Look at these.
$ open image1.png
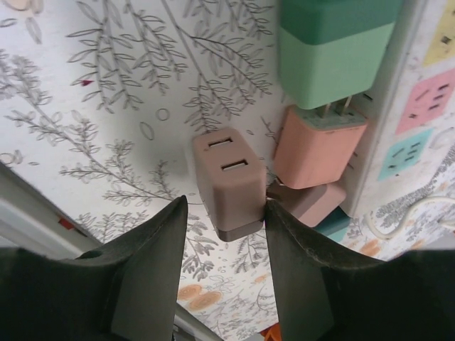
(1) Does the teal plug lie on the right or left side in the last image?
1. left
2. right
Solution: 2
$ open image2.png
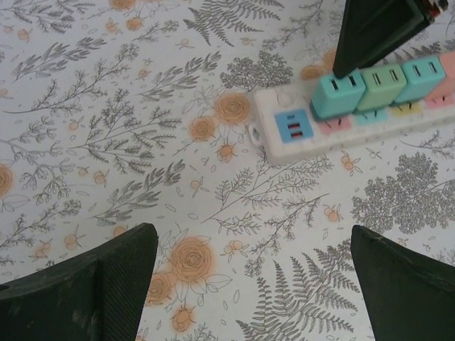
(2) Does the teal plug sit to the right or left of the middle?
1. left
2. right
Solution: 2
